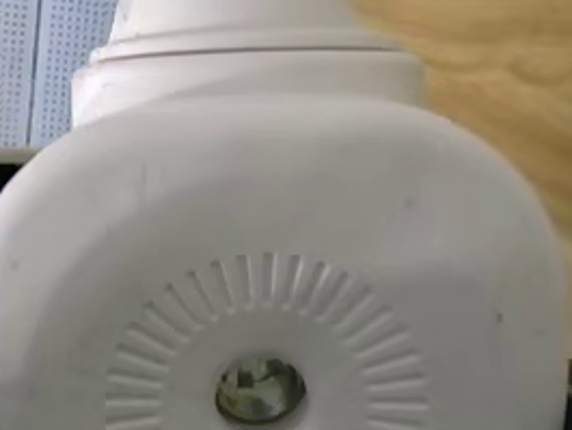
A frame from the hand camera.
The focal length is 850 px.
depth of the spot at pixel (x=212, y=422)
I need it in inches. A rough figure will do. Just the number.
3

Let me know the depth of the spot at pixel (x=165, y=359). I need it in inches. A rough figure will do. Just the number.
3

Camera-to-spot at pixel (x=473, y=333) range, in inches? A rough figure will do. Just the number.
3

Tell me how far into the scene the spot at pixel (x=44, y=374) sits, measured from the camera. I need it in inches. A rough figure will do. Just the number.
3

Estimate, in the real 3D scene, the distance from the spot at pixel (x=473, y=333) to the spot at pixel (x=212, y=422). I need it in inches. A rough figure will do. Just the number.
1

